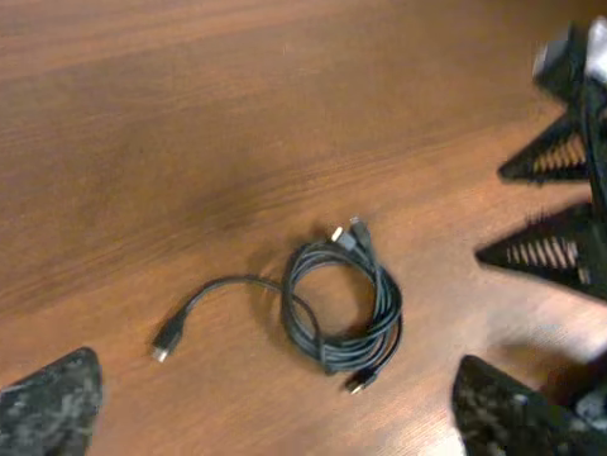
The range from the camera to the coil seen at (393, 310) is 0.43 m.
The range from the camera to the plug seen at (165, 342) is 0.38 m.
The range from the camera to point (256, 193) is 0.47 m.
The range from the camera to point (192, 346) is 0.39 m.
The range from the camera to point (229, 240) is 0.44 m.
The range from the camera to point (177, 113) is 0.49 m.
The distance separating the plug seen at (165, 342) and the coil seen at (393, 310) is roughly 0.23 m.
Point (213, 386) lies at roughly 0.38 m from the camera.
